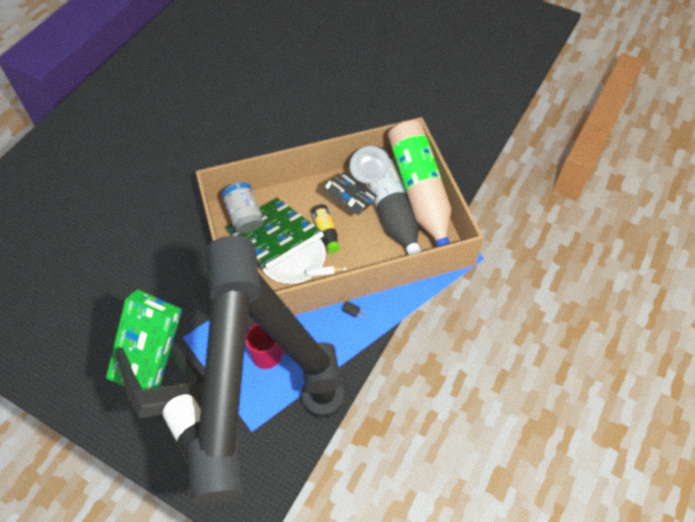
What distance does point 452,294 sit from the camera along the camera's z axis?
2541mm

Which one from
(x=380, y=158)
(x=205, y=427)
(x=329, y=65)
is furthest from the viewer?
(x=329, y=65)

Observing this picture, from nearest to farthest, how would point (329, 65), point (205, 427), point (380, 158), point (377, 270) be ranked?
point (205, 427) → point (377, 270) → point (380, 158) → point (329, 65)

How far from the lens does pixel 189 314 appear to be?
157.2 cm

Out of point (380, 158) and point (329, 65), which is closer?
point (380, 158)

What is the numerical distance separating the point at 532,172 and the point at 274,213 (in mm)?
1557

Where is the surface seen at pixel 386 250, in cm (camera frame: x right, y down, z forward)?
(9.6, -2.6, 166.3)

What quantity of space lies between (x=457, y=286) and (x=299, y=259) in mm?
1068

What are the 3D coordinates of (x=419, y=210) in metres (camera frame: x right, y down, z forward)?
(0.171, -0.120, 1.577)

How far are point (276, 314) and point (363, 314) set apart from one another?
0.536 metres

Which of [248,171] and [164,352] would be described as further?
[248,171]

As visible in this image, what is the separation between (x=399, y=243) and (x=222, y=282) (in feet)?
2.681

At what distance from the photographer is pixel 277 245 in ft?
5.137

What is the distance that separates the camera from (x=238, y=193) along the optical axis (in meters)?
1.594

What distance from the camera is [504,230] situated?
2699 mm

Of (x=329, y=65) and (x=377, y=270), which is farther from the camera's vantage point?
(x=329, y=65)

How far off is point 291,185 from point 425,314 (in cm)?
93.6

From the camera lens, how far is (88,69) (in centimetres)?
238.2

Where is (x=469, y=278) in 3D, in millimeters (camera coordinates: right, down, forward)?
(473, 69, 2577)

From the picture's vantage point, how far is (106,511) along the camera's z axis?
212.2 centimetres

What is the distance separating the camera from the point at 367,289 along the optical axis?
5.170 ft

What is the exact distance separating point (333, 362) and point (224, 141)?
0.836 meters

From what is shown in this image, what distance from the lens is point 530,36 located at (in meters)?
2.092
